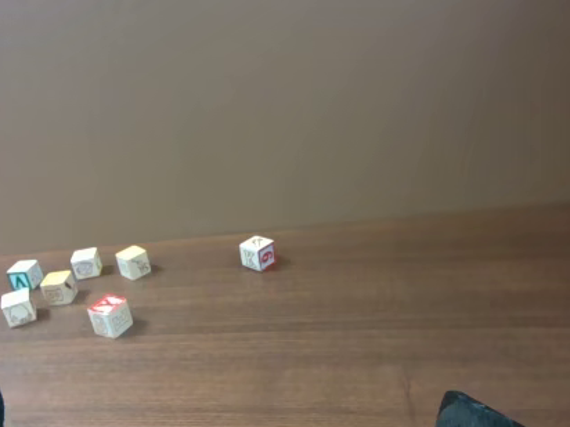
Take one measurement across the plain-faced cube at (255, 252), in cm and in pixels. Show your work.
Actual size ~ 4.1 cm
Edges: (240, 252), (274, 252)
Size in pixels = 274 - 240 = 34 px
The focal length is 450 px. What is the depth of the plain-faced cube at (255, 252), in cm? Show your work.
Distance from the camera = focal length * actual size / size in pixels = 450 * 4.1 / 34 = 54.3 cm
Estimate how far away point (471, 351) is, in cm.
35.7
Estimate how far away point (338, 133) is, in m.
0.566
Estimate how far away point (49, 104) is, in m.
0.597
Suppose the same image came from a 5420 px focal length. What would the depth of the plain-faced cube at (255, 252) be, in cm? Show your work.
Distance from the camera = focal length * actual size / size in pixels = 5420 * 4.1 / 34 = 653.6 cm
